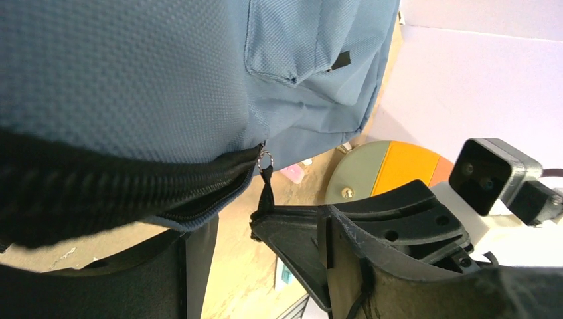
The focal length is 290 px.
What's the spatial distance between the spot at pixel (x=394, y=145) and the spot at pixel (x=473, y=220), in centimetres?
31.5 centimetres
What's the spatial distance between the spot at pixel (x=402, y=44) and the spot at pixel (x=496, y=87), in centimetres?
24.0 centimetres
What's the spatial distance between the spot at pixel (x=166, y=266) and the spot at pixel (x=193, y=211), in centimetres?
1.7 centimetres
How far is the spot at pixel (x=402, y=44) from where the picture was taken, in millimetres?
728 millimetres
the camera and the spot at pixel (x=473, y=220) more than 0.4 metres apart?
nope
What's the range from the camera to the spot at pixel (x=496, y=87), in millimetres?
631 millimetres
